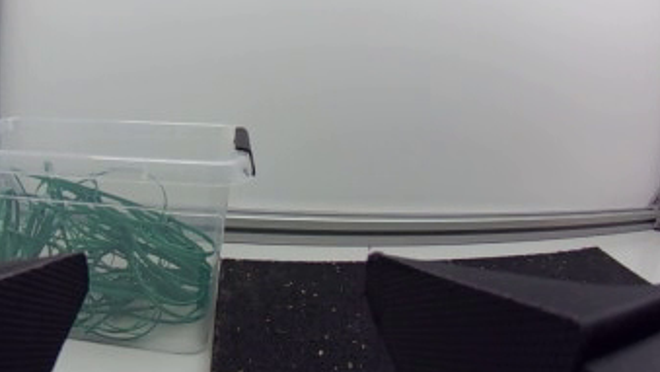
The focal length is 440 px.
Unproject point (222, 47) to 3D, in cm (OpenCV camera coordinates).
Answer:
(-14.4, -19.1, 57.4)

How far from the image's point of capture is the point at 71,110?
55.0cm

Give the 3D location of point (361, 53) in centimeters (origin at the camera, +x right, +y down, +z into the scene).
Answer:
(5.0, -18.8, 61.7)

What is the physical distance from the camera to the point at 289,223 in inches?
24.26

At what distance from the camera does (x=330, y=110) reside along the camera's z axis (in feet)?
2.067

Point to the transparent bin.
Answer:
(98, 226)

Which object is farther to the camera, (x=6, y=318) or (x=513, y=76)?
(x=513, y=76)

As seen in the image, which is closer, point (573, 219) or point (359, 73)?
point (359, 73)

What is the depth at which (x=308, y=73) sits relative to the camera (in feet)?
1.998

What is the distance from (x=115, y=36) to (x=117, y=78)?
62 mm

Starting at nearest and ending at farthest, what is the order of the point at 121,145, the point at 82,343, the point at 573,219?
the point at 82,343, the point at 121,145, the point at 573,219

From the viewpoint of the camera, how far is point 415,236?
2.177 ft

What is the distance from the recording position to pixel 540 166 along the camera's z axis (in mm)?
735

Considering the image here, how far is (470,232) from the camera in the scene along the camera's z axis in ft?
2.254

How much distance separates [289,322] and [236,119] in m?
0.316

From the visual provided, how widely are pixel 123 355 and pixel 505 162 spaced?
0.637 m

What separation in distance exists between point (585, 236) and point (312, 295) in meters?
0.586

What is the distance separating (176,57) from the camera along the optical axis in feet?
1.848
